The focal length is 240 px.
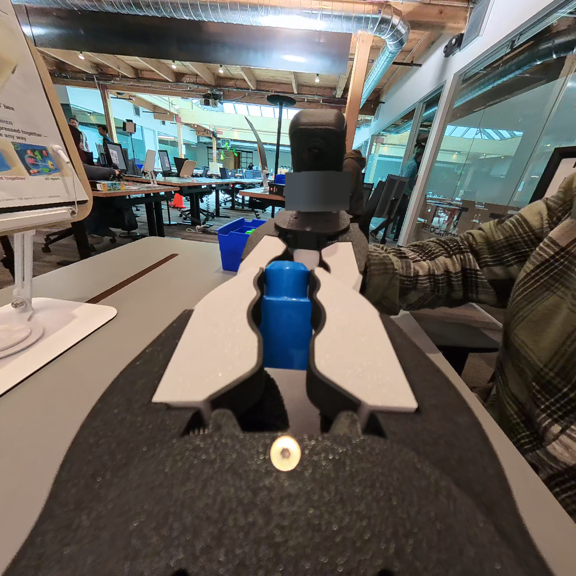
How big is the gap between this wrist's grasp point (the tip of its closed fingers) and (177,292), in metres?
0.401

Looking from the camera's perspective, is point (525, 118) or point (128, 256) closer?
point (128, 256)

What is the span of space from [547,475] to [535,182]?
310.0 cm

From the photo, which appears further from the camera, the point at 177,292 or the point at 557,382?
the point at 177,292

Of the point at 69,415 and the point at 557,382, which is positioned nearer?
the point at 69,415

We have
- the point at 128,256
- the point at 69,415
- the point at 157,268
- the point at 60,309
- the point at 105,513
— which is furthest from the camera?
the point at 128,256

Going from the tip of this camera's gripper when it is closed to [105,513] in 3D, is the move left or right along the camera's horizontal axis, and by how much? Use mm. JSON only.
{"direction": "left", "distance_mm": 30}

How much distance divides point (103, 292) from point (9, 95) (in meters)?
0.288

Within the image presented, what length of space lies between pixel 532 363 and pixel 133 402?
1.390 ft

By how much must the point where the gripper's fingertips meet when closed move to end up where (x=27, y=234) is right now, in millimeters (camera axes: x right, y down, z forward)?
(-343, -60, 174)

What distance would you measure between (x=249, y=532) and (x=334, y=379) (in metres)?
0.038

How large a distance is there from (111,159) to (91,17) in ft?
7.843

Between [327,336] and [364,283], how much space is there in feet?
0.797

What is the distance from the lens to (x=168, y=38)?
3447 millimetres

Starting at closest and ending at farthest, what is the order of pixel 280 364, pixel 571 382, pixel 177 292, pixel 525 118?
pixel 280 364
pixel 571 382
pixel 177 292
pixel 525 118

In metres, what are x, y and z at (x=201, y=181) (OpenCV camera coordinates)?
(-1.271, -1.557, 3.548)

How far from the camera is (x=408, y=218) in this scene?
404.5cm

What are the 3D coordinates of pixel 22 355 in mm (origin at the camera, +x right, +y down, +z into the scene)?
(-316, 81, 288)

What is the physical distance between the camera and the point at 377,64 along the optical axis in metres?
3.697

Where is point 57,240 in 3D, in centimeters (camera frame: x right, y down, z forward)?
(-271.2, -55.7, 284.6)

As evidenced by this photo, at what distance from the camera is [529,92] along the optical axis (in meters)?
2.393

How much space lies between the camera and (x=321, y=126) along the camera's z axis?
17.8 centimetres

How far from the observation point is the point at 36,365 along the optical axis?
10.94 inches

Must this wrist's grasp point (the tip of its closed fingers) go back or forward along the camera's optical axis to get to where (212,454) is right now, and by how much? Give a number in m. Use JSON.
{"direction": "back", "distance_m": 0.095}

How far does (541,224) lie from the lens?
1.067 ft

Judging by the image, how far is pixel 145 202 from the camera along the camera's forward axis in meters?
2.544

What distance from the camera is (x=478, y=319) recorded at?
212.4 cm
